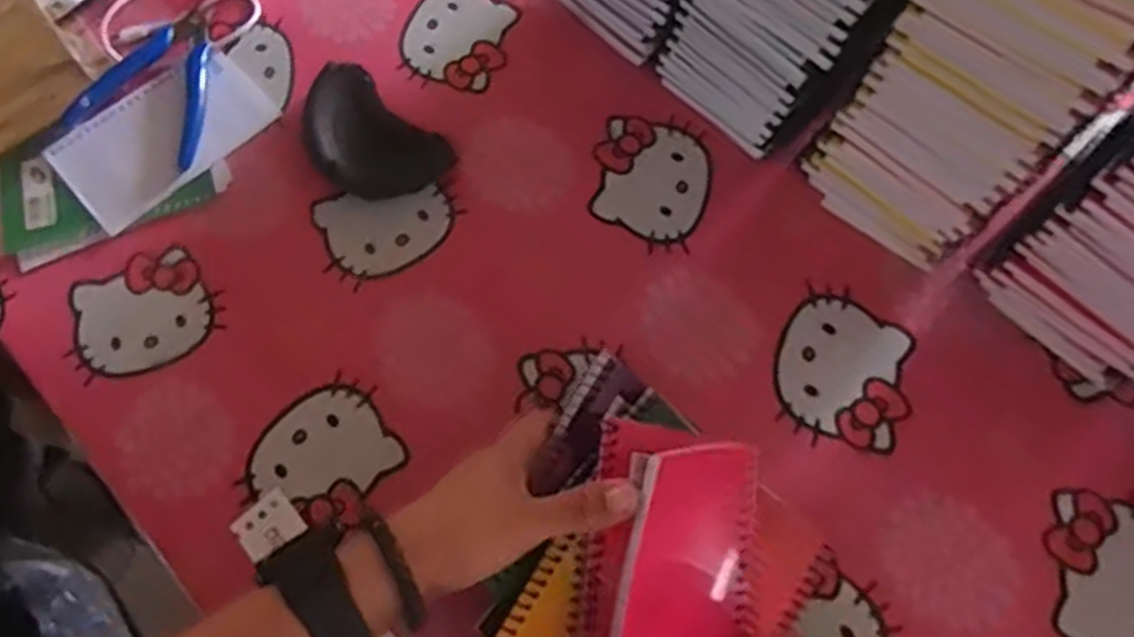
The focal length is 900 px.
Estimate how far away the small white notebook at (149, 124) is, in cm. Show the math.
Opposite edges: (73, 196), (246, 72)
Actual size ≈ 13.7 cm
Size in the image = √((246 - 73)² + (196 - 72)²) = 213 px
Distance from the camera = focal length × actual size / size in the image = 900 × 13.7 / 213 = 57.9 cm
